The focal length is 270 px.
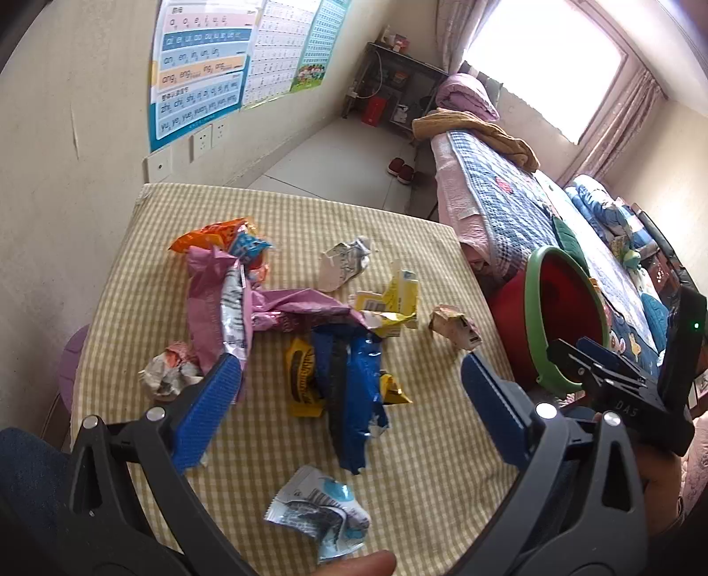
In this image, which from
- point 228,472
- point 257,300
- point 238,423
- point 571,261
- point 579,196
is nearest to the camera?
point 228,472

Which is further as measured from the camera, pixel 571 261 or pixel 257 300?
pixel 571 261

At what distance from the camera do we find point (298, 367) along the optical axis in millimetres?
223

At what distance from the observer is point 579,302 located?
1.307 ft

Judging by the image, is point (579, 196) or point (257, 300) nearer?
point (257, 300)

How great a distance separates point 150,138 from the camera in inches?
17.16

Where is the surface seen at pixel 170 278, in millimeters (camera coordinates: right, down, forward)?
(-206, 0, 260)

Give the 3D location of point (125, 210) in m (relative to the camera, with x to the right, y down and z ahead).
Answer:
(-0.533, -0.160, 0.460)

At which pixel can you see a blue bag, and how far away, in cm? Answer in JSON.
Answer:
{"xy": [354, 390], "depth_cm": 19.7}

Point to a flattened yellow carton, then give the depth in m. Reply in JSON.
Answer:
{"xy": [393, 305], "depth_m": 0.312}

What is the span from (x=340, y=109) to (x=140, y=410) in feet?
7.614

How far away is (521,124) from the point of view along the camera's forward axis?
200.0 centimetres

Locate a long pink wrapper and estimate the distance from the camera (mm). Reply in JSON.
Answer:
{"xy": [212, 310], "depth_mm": 205}

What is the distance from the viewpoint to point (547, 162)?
7.083ft

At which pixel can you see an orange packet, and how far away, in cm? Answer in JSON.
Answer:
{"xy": [207, 236], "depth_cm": 27.0}

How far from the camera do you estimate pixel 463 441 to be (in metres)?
0.253

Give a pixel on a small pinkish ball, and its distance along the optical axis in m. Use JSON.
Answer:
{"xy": [455, 325], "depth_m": 0.313}

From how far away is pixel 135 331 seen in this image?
209 millimetres

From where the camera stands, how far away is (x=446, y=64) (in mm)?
1728

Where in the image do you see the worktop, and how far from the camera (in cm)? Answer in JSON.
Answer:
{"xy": [398, 238], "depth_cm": 43.7}

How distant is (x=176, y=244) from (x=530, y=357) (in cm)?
48.5

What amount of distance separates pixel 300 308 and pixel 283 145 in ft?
4.111

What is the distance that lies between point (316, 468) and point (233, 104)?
93.7 cm
